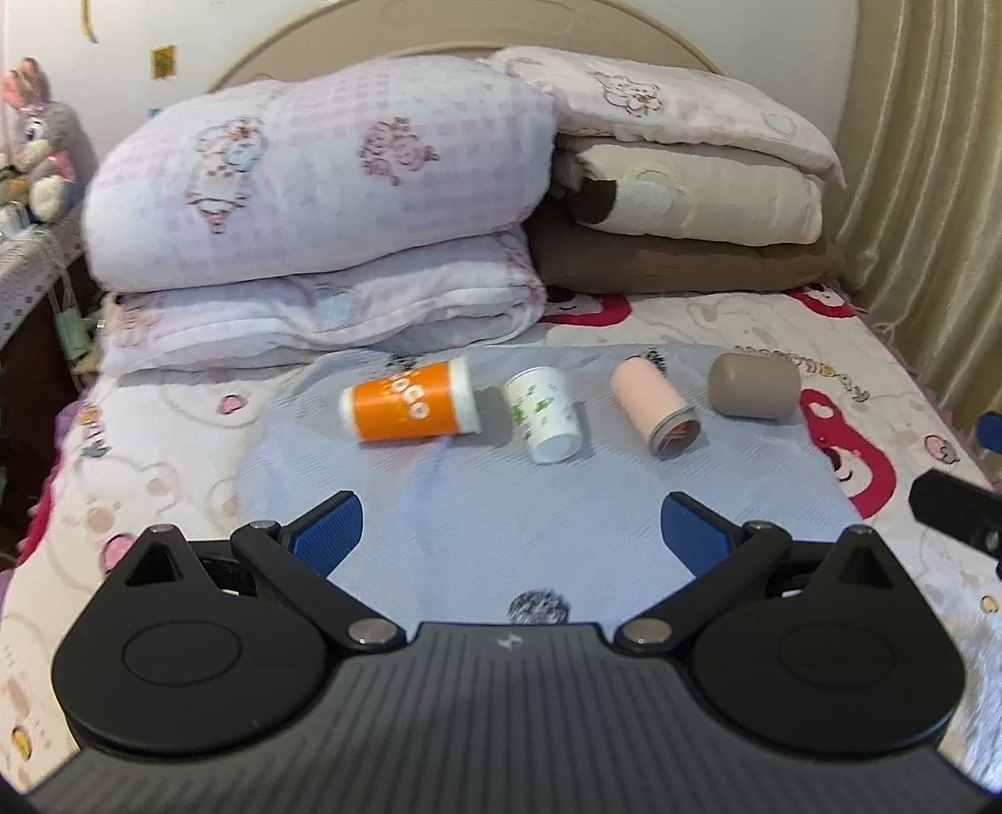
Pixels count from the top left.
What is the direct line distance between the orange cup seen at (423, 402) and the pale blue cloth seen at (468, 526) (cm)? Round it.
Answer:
Approximately 13 centimeters.
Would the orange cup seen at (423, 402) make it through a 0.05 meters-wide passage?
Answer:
No.
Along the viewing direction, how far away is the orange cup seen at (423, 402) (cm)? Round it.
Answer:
Approximately 45 centimeters.
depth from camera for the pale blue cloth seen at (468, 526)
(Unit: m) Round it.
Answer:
Approximately 0.42 meters.
